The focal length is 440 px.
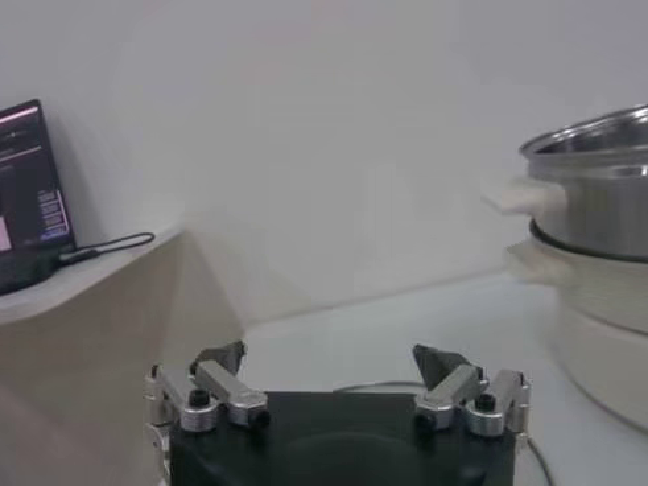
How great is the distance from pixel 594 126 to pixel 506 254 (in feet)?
0.556

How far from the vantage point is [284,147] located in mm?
686

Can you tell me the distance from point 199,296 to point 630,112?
2.152 ft

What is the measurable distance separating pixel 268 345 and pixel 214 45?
46.5 cm

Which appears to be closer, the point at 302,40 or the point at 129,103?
the point at 302,40

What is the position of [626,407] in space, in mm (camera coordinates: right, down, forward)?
(233, 127, 337)

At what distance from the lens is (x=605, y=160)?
0.937 ft

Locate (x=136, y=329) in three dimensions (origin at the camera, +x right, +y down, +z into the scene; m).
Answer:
(-0.345, 0.159, 0.787)

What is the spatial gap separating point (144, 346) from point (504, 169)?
690mm

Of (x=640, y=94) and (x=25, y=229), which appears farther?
(x=25, y=229)

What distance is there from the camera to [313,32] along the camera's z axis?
64.2cm

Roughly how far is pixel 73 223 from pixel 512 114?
2.379 ft

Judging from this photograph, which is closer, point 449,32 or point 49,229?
point 449,32

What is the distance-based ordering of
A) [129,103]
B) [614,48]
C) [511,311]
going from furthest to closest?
[129,103]
[614,48]
[511,311]

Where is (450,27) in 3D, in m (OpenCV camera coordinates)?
(0.180, -0.307, 0.622)

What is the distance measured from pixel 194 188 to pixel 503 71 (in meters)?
0.505

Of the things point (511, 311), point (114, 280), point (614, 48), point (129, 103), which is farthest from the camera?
point (114, 280)

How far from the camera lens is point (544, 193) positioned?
1.084 ft

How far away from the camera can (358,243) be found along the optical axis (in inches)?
27.91

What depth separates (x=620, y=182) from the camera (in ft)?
0.924

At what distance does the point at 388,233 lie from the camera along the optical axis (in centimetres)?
70.0

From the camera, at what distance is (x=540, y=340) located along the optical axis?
485 millimetres

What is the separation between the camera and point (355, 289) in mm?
727
